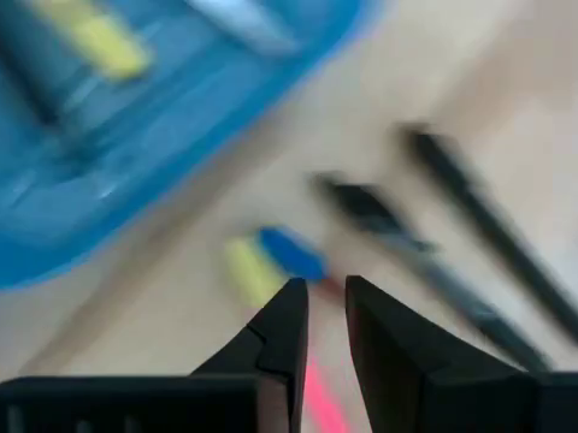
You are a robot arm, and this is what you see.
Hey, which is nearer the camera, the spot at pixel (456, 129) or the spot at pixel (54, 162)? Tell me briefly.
The spot at pixel (54, 162), it seems.
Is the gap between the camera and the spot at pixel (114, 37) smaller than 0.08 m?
no
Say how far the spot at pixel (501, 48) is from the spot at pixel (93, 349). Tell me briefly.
Straight line: 0.202 m.
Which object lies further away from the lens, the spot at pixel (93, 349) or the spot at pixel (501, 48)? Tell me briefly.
The spot at pixel (501, 48), by depth.
